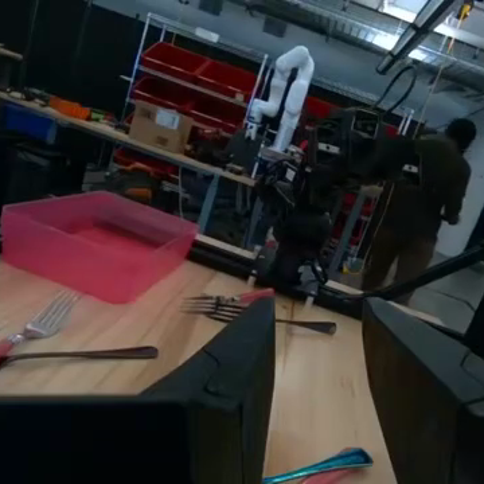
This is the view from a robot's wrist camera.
What lateral and vertical jog brings the TCP onto the line toward the red-handled fork located at (46, 324) (cm)? Round it. Leave out the unit. Use signs: + is left and down.
(26, 17)
Depth of the red-handled fork located at (46, 324) from the viewer (cm)? Round it. Leave out the unit.
44
